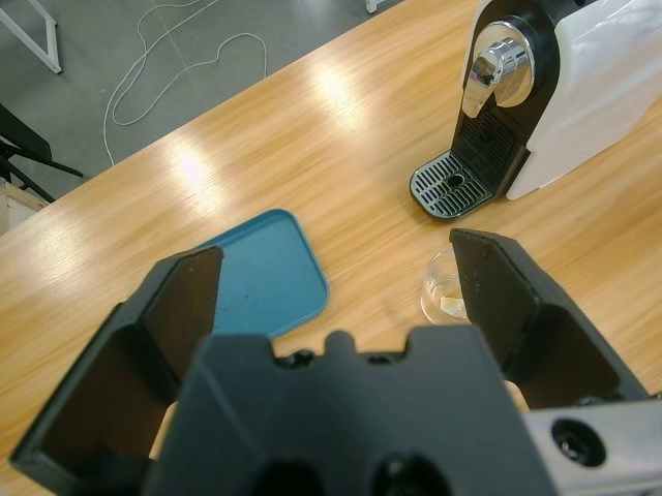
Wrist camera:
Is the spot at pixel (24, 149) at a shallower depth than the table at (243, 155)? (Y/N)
N
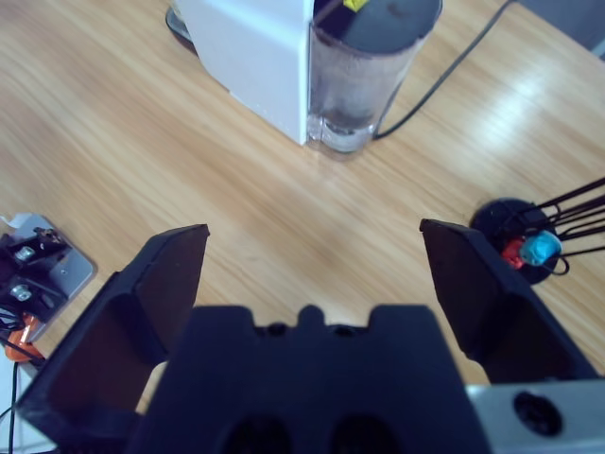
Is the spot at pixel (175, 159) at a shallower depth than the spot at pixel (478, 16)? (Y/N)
Y
